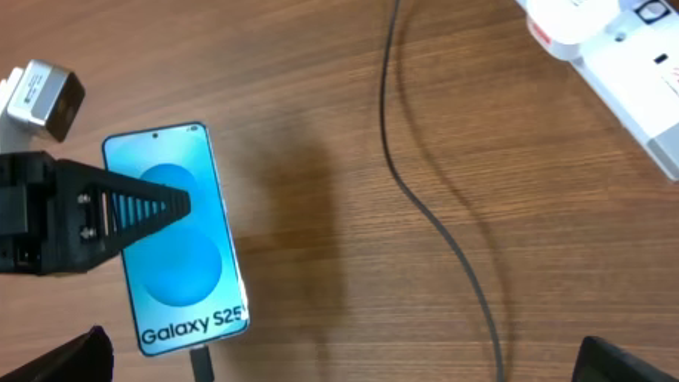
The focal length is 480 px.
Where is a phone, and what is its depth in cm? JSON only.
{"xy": [181, 270], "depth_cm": 30.8}
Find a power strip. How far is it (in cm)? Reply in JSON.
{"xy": [605, 25], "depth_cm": 29.9}
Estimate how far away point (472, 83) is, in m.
0.371
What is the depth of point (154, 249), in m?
0.307
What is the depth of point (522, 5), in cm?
36.4
